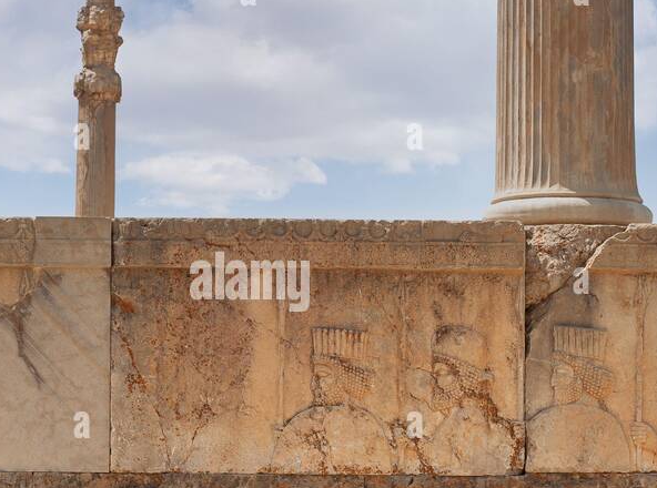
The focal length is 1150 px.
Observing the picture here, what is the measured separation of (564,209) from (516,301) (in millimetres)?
1464

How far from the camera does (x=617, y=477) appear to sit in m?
5.71

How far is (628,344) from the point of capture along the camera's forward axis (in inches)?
229

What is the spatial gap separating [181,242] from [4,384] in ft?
3.66

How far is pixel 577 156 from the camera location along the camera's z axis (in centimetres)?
719

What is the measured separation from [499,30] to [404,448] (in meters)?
3.13

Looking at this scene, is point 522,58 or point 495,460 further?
point 522,58

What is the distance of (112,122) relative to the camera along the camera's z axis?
11.8m

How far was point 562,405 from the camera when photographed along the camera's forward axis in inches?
226

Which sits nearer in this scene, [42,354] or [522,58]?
[42,354]

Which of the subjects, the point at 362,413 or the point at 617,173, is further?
the point at 617,173

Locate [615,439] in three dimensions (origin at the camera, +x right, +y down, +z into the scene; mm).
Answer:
(1412, 969, 5731)

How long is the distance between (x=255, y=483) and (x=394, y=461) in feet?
2.27

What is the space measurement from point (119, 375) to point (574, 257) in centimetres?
232

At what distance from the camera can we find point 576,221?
7.07 metres

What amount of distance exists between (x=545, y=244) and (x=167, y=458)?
7.06 ft

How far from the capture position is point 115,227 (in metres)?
5.61

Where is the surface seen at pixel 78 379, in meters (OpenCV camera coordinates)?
(-1.23, 0.67, 5.57)

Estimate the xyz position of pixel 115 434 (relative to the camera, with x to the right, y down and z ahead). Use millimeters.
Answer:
(-1040, 930, 5538)

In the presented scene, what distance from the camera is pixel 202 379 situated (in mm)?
5619

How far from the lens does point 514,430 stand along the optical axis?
18.7 feet
